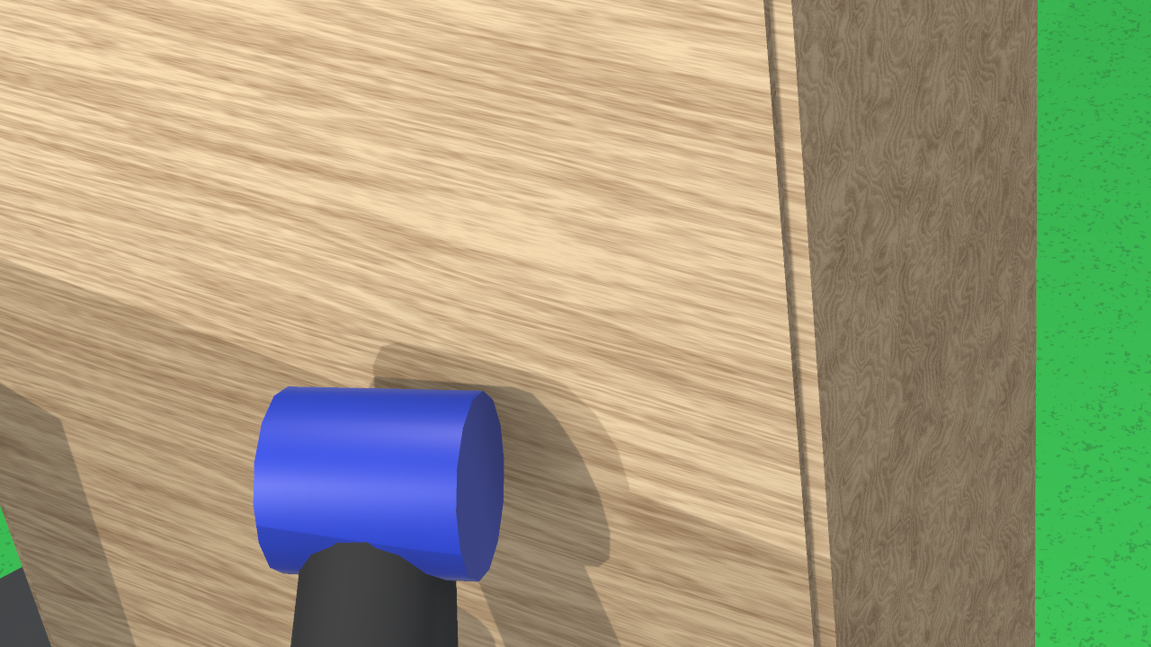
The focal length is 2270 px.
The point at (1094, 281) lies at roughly 2.63 m from the camera.
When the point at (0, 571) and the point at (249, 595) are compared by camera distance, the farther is the point at (0, 571).
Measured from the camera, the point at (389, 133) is 0.84 m away.
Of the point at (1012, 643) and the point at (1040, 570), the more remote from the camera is the point at (1040, 570).
